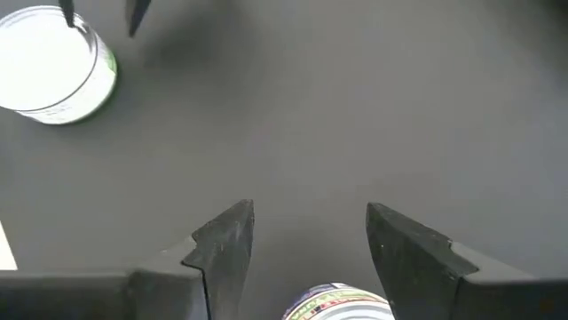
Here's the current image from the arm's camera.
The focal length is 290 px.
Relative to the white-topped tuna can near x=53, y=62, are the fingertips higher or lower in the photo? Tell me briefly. In the photo, the fingertips appear lower than the white-topped tuna can near x=53, y=62.
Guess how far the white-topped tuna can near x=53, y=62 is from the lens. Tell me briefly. 206 mm.
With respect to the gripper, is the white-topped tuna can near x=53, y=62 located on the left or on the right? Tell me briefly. left
